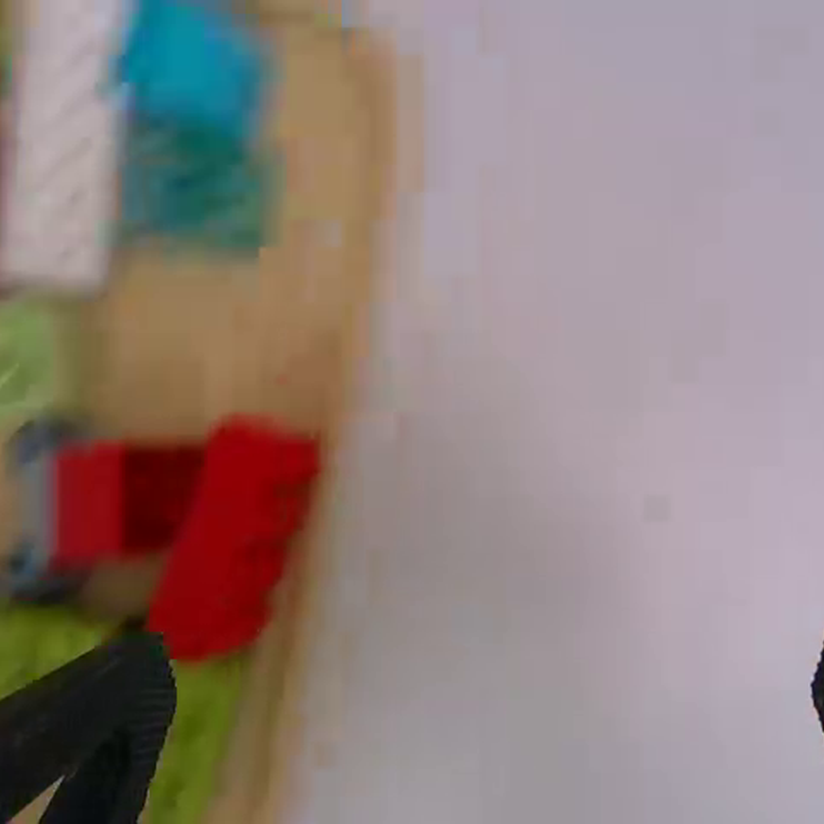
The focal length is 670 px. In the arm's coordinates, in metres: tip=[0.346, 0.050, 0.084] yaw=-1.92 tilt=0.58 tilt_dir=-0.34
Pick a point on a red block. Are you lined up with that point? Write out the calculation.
Red block: pixel (234, 541)
Where the gripper would land: (499, 573)
Offset right in the picture ≈ -0.071 m
Offset up in the picture ≈ 0.011 m
Picture right, in the arm's axes = (cos(yaw), sin(yaw)) = (cos(-1.92), sin(-1.92)) = (-0.342, -0.940)
Picture up, in the arm's axes = (-sin(yaw), cos(yaw)) = (0.940, -0.342)
Move = offset right × picture right + offset up × picture up = -0.071 × (-0.342, -0.940) + 0.011 × (0.940, -0.342) = (0.035, 0.063) m
Goal = tip + move = (0.346, 0.050) + (0.035, 0.063) = (0.381, 0.113) m
Distance to move = √(0.035² + 0.063²) = 0.072 m
Lined up (within 0.02 m)? 0.072 ≥ 0.02, so no
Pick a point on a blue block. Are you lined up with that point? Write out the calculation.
Blue block: pixel (193, 71)
Where the gripper would land: (499, 573)
Offset right in the picture ≈ -0.090 m
Offset up in the picture ≈ 0.150 m
Picture right, in the arm's axes = (cos(yaw), sin(yaw)) = (cos(-1.92), sin(-1.92)) = (-0.342, -0.940)
Picture up, in the arm's axes = (-sin(yaw), cos(yaw)) = (0.940, -0.342)
Move = offset right × picture right + offset up × picture up = -0.090 × (-0.342, -0.940) + 0.150 × (0.940, -0.342) = (0.172, 0.033) m
Goal = tip + move = (0.346, 0.050) + (0.172, 0.033) = (0.518, 0.083) m
Distance to move = √(0.172² + 0.033²) = 0.175 m
Lined up (within 0.02 m)? 0.175 ≥ 0.02, so no
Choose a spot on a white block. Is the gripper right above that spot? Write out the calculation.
White block: pixel (59, 145)
Where the gripper would land: (499, 573)
Offset right in the picture ≈ -0.132 m
Offset up in the picture ≈ 0.130 m
Picture right, in the arm's axes = (cos(yaw), sin(yaw)) = (cos(-1.92), sin(-1.92)) = (-0.342, -0.940)
Picture up, in the arm's axes = (-sin(yaw), cos(yaw)) = (0.940, -0.342)
Move = offset right × picture right + offset up × picture up = -0.132 × (-0.342, -0.940) + 0.130 × (0.940, -0.342) = (0.167, 0.080) m
Goal = tip + move = (0.346, 0.050) + (0.167, 0.080) = (0.513, 0.130) m
Distance to move = √(0.167² + 0.080²) = 0.185 m
Lined up (within 0.02 m)? 0.185 ≥ 0.02, so no
